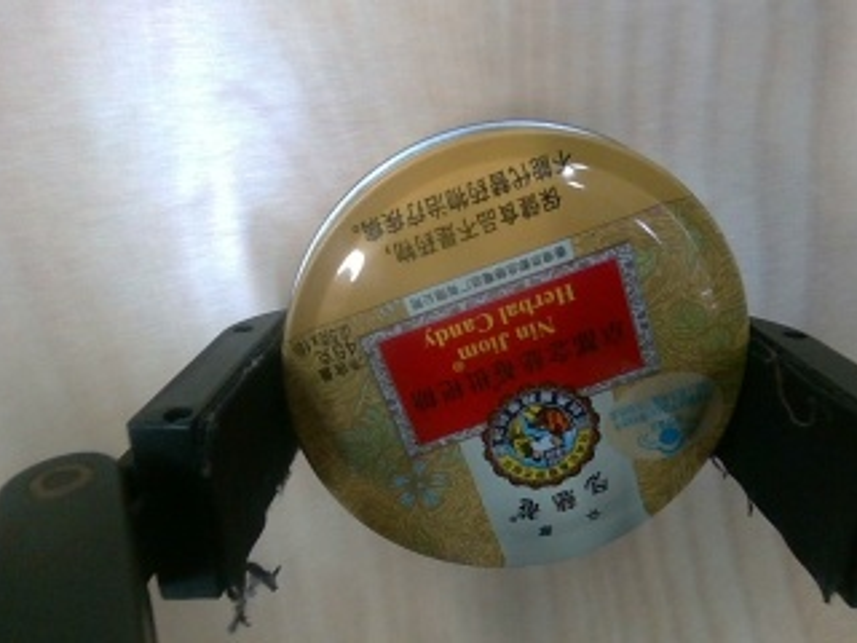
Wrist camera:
Q: Please work out how wide the round gold candy tin is. Tell me briefly.
A: 6.4 cm or so.
